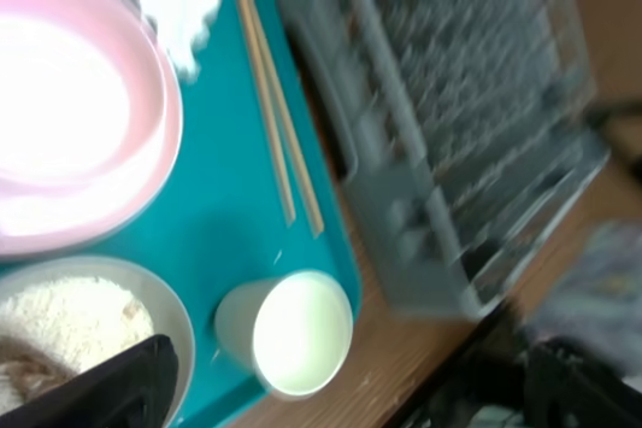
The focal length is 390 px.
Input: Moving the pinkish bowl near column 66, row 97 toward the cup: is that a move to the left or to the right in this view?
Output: right
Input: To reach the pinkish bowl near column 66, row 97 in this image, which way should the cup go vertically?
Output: up
